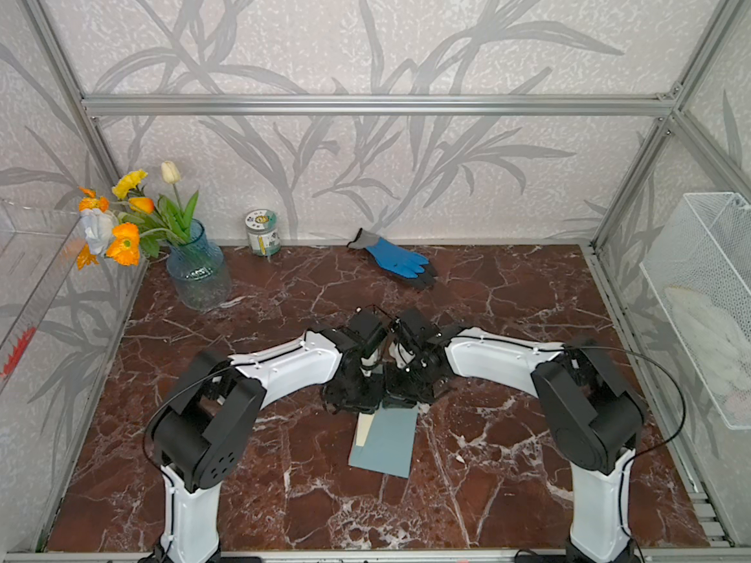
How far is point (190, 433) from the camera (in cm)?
50.8
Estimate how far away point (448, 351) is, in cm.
70.2
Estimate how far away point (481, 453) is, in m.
0.889
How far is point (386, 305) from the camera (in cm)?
111.2
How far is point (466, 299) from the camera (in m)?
1.122
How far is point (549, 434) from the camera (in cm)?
55.9
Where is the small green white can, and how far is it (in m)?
(263, 236), 1.158 m
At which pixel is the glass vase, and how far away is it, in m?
(197, 268), 1.018 m
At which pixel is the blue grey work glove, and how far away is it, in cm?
(390, 256), 117.6 cm
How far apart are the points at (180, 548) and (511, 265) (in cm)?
93.1
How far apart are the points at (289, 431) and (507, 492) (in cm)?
41.2
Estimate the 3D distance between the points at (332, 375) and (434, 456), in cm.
33.0
